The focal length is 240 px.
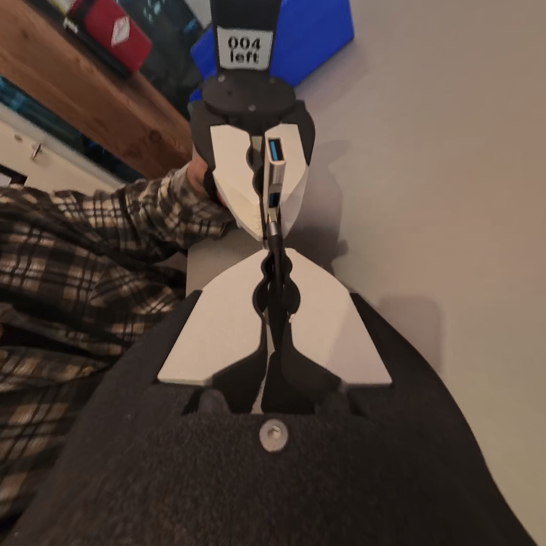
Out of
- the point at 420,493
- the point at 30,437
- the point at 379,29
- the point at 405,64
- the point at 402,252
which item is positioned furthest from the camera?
the point at 379,29

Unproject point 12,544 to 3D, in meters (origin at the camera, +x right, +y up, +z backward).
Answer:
(-0.042, -0.044, -0.040)

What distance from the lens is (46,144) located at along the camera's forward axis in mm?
1736

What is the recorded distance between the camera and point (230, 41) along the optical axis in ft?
0.55

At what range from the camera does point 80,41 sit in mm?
528

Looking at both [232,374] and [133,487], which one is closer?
[133,487]

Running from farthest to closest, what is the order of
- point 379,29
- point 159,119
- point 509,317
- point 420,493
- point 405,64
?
point 159,119 → point 379,29 → point 405,64 → point 509,317 → point 420,493

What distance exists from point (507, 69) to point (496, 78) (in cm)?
1.1

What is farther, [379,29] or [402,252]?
[379,29]

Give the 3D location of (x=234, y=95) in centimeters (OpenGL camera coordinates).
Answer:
(-2.9, 13.5, -17.9)

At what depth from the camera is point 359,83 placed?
0.33 m

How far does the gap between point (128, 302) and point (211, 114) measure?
31.1cm

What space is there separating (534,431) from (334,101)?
41.4 centimetres

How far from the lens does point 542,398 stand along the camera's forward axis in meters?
0.14

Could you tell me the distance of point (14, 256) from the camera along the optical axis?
0.972 ft

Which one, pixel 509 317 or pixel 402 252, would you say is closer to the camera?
pixel 509 317

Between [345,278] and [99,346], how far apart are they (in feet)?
1.07

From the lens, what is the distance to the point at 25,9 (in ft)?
1.53

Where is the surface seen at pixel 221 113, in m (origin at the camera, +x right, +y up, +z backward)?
(-0.037, 0.117, -0.174)

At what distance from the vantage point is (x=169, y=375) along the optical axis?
6.5 centimetres

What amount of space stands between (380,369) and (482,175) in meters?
0.24

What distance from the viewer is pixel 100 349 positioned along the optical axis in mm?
318

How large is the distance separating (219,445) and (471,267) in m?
0.22
